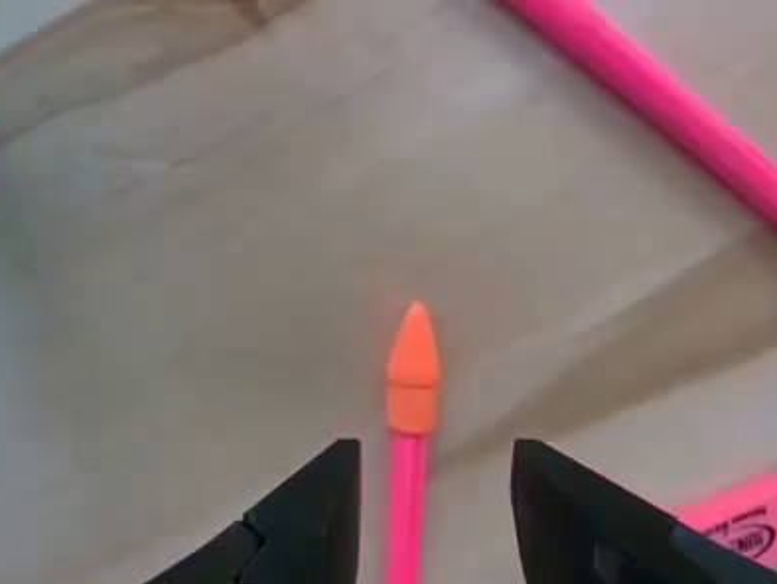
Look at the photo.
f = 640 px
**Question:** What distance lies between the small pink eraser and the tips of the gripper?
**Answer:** 3.6 inches

